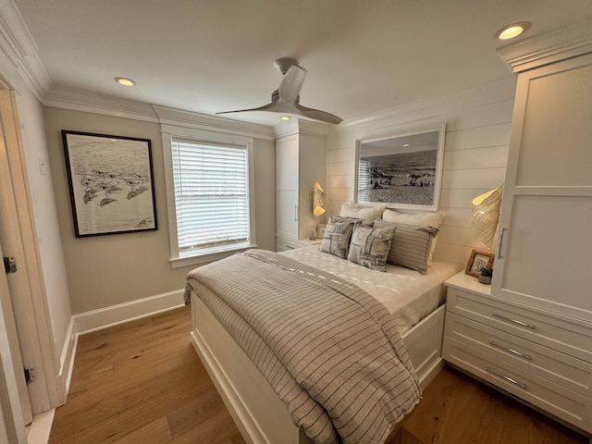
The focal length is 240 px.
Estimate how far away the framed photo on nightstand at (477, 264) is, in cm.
204.7
